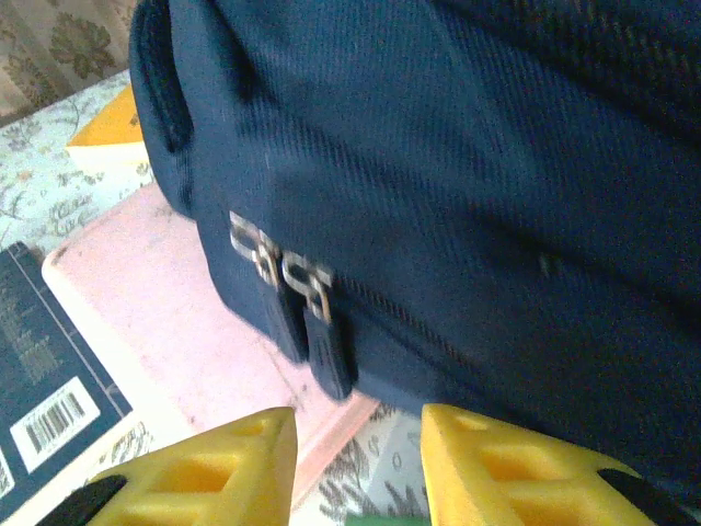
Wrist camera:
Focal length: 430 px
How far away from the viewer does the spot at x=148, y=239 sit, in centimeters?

23.0

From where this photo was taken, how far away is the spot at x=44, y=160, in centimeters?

37.8

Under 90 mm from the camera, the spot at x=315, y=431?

no

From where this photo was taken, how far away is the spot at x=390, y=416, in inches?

6.9

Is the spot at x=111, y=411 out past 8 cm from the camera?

yes

